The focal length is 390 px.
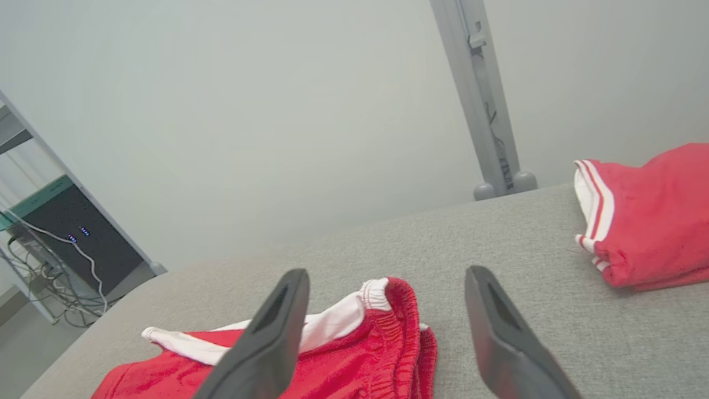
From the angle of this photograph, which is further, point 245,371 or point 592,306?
point 592,306

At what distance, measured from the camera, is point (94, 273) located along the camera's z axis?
1561 mm

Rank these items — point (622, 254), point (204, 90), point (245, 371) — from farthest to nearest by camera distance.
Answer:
point (204, 90) > point (622, 254) > point (245, 371)

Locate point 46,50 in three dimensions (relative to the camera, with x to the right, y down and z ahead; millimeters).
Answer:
(-634, -305, 864)

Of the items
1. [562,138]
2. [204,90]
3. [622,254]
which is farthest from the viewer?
[204,90]

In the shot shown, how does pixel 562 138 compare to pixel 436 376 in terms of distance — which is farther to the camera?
pixel 562 138

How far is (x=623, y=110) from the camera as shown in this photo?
0.58 meters

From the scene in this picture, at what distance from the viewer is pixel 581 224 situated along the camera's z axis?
0.32m

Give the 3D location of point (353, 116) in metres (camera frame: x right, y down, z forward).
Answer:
(-0.001, -0.150, 0.732)

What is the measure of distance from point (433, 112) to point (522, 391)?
0.65 metres

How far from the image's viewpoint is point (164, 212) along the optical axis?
102.5cm

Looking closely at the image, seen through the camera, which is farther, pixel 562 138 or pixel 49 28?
pixel 49 28

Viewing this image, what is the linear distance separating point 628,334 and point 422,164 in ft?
1.79

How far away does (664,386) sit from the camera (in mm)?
177

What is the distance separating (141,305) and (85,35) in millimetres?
557

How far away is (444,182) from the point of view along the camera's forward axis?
73.8 cm

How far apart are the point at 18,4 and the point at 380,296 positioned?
3.274 ft

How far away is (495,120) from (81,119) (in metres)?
0.90

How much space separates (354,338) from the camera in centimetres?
26.6

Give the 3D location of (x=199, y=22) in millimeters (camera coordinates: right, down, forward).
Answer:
(-270, -307, 733)

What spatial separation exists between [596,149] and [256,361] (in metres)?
0.70

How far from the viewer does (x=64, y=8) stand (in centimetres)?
79.9

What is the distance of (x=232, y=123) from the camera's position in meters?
0.82
